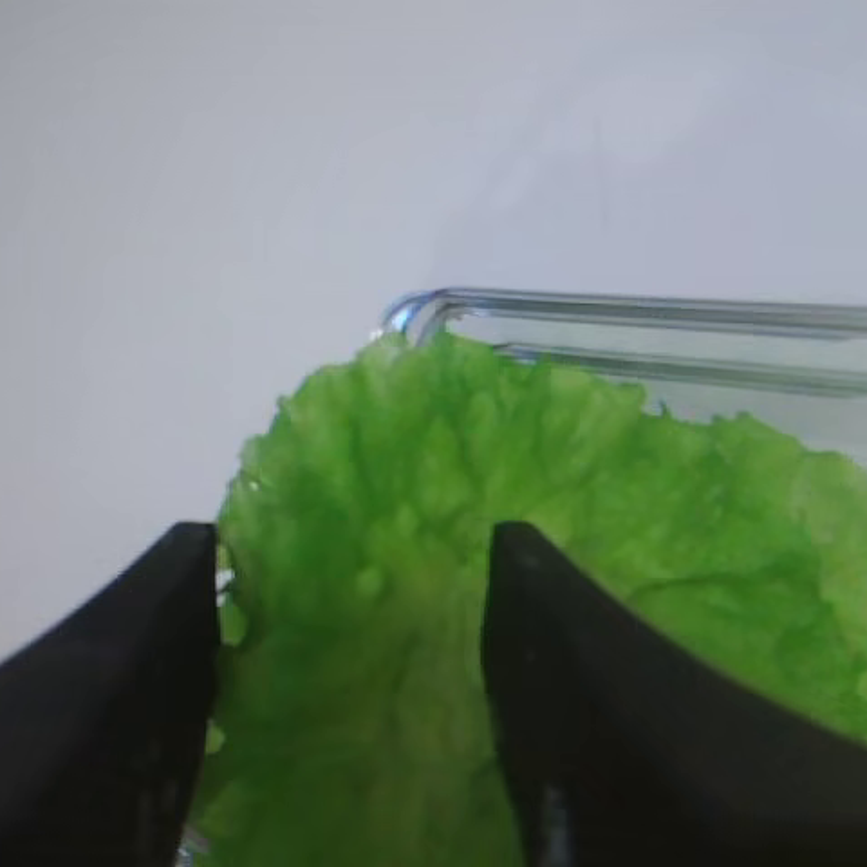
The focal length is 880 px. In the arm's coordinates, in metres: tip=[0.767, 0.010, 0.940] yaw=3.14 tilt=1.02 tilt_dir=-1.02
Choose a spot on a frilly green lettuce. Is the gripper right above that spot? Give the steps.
Frilly green lettuce: at (584, 479)
Where the gripper would land: (473, 621)
Gap right in the image ≈ 0.014 m
Gap up in the image ≈ 0.026 m
Image right, in the arm's axes = (cos(yaw), sin(yaw)) = (cos(3.14), sin(3.14)) = (-1.000, 0.002)
Image up, in the arm's axes = (-sin(yaw), cos(yaw)) = (-0.002, -1.000)
Move = gap right × image right + gap up × image up = 0.014 × (-1.000, 0.002) + 0.026 × (-0.002, -1.000) = (-0.014, -0.026) m
Goal = tip + move = (0.767, 0.010) + (-0.014, -0.026) = (0.753, -0.016) m
Distance to move = √((-0.014)² + (-0.026)²) = 0.030 m
Lined up (within 0.02 m)? 0.030 ≥ 0.02, so no
